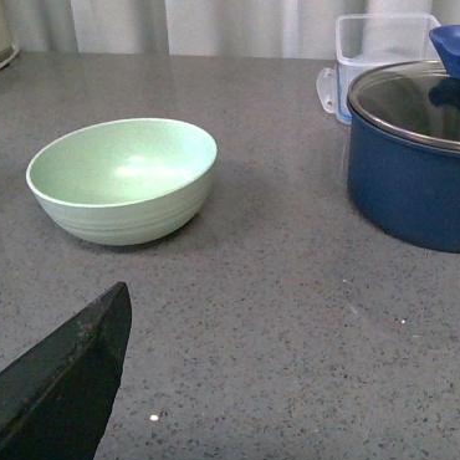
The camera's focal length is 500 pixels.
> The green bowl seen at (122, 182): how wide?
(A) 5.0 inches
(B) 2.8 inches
A
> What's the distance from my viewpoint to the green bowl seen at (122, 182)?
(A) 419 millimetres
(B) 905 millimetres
A
